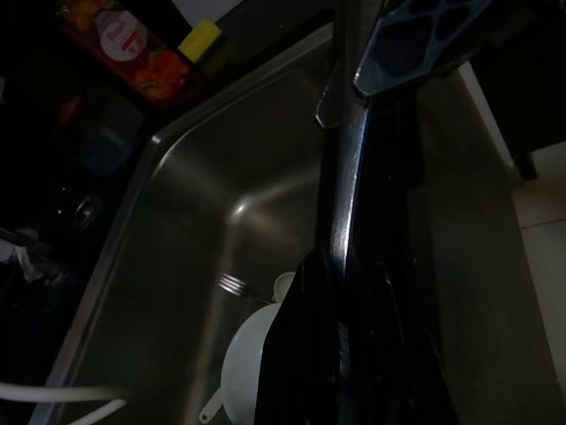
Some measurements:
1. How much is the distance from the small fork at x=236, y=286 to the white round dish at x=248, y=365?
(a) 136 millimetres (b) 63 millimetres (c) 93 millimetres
a
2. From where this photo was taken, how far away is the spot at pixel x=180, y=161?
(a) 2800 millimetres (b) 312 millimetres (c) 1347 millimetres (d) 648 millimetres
d
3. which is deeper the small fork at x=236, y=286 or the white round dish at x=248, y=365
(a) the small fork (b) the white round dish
a
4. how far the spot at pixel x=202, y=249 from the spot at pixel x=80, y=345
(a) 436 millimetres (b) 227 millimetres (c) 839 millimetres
b
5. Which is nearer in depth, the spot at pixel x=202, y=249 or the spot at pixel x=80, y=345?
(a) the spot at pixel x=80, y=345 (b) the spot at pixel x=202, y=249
a
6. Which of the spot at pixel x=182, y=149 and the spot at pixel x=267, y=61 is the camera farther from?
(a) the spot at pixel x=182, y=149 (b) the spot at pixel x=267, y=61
a
